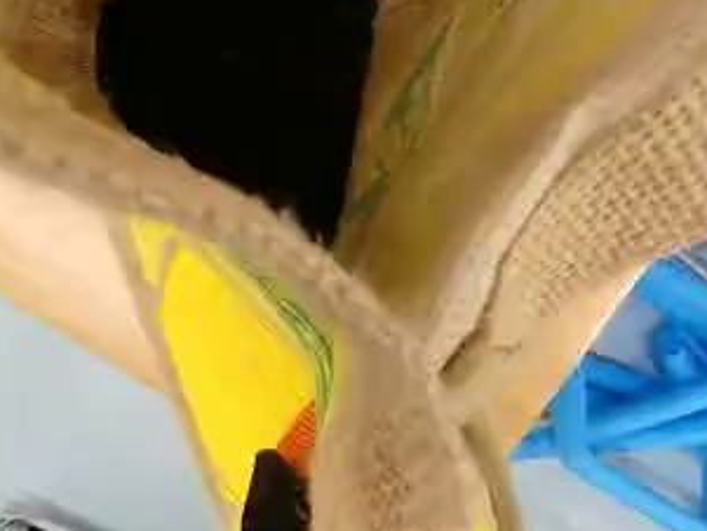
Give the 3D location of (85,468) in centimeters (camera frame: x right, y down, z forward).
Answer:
(-56.0, 42.4, 110.7)

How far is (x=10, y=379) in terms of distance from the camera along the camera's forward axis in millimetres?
1081

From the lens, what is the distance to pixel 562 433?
41.81 inches

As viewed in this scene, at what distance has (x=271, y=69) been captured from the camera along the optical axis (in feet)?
0.675

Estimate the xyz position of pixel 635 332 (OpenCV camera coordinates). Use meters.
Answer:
(0.633, 0.155, 1.271)

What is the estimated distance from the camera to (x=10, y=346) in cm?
108.1

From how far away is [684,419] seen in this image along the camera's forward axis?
3.612 feet

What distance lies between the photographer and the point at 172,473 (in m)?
1.136

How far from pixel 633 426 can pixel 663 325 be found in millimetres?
257

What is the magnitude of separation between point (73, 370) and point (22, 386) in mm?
106

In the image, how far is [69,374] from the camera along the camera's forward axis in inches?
43.27

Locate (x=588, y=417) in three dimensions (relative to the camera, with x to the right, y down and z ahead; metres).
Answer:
(0.465, 0.303, 1.095)

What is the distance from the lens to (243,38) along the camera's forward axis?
0.204m

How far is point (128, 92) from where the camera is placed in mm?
206
